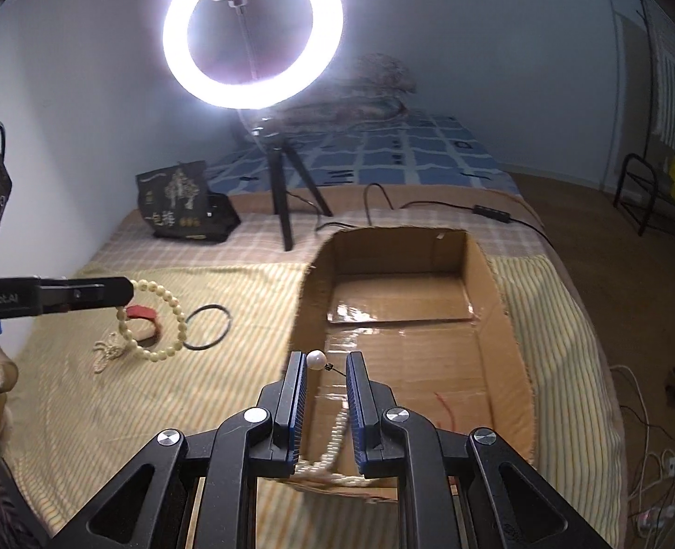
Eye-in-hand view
The estimated depth of the cardboard box at <494, 312> from the camera is 22.9 centimeters.
The estimated depth of the spot at <253, 172> from the camera is 78.5 centimeters.
The estimated depth of the spot at <156, 258> from the camera is 46.4 centimeters.
The estimated depth of the spot at <180, 366> from the camera is 27.7 centimeters.
The estimated depth of the spot at <415, 388> from the camera is 23.0 centimeters.
The estimated depth of the spot at <516, 77> from the camera is 105.1 centimeters.
In this image, the depth of the spot at <347, 232> is roughly 32.1 centimeters.
